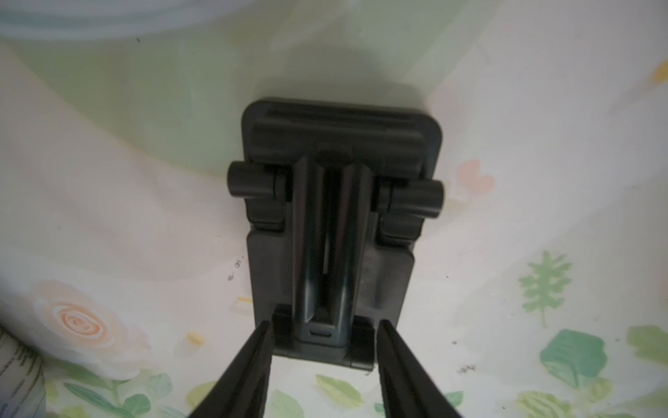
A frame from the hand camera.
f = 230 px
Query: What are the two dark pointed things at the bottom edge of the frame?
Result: They look like the fingertips of the gripper.
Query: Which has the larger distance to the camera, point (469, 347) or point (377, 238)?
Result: point (469, 347)
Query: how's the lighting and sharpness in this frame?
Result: Dim and a bit soft, darker toward the corners
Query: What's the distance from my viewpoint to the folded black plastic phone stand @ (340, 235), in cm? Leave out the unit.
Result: 8.2
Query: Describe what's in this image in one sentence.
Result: A folded black plastic stand lies on a white surface printed with leaves and flowers, with two dark gripper fingertips at the bottom edge and parts of other objects at the left and top-left edges.
